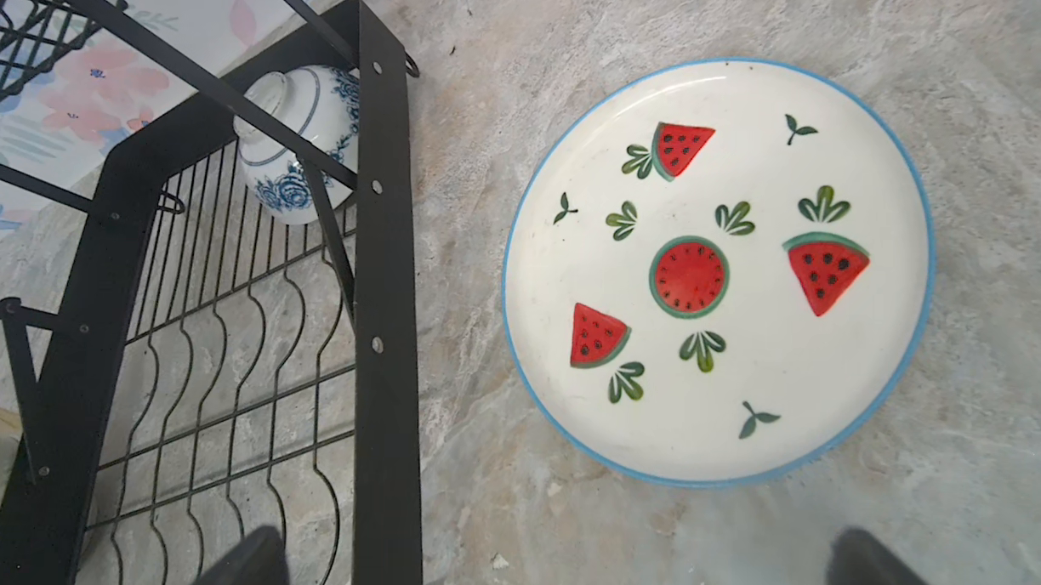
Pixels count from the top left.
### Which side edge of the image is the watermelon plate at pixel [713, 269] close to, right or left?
right

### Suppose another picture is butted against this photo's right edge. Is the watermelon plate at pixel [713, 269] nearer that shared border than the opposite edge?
yes

